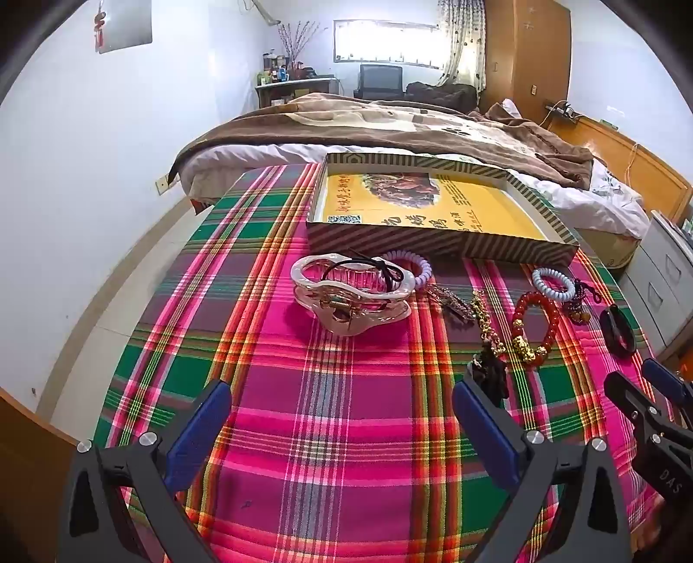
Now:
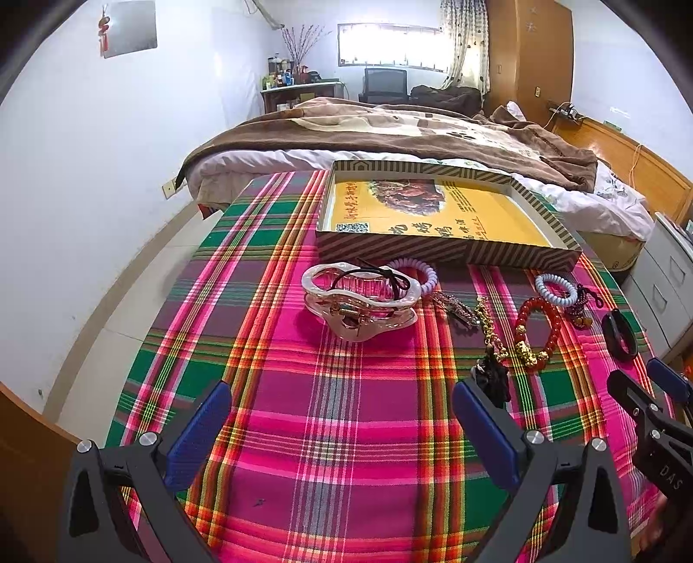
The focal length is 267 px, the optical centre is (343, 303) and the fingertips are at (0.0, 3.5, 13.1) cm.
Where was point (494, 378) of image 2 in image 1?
[492, 374]
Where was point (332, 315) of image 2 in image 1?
[322, 307]
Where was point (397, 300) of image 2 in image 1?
[390, 292]
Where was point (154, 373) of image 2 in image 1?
[141, 368]
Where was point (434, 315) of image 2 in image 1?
[428, 308]
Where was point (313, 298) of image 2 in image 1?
[303, 290]
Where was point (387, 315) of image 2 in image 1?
[379, 308]
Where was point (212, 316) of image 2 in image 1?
[200, 310]
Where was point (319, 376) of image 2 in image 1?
[308, 372]
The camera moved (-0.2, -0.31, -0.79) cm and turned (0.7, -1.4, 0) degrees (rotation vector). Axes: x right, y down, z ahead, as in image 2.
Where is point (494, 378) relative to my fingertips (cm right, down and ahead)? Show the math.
Same point in image 1: (492, 374)
Lens distortion: too large to triangulate
Estimated depth ≈ 15.3 cm
Right of the camera ≈ 10.1 cm
Down from the camera ≈ 5.0 cm
From the fingertips = (right, down, depth) − fingertips = (10.1, 5.0, 15.3) − (0.0, 3.5, 13.1) = (10.1, 1.5, 2.2) cm
Is that point where the fingertips would close? no
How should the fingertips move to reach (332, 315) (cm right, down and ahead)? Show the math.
Same point in image 1: (322, 307)
Lens distortion: small
Corrected for the turn = (322, 307) rotated by (-0.7, 1.4, 0) degrees = (329, 310)
Shift in y = 310 − 315 = -5 px, too small to triangulate
Estimated depth ≈ 19.5 cm
Right of the camera = (x − centre x) × depth ÷ focal length = (332 − 343) × 19.5 ÷ 267 = -0.8 cm
Down from the camera = (y − centre y) × depth ÷ focal length = (315 − 303) × 19.5 ÷ 267 = 0.9 cm
From the fingertips = (right, down, depth) − fingertips = (-0.8, 0.9, 19.5) − (0.0, 3.5, 13.1) = (-0.8, -2.6, 6.4) cm
Is that point where the fingertips would close? no
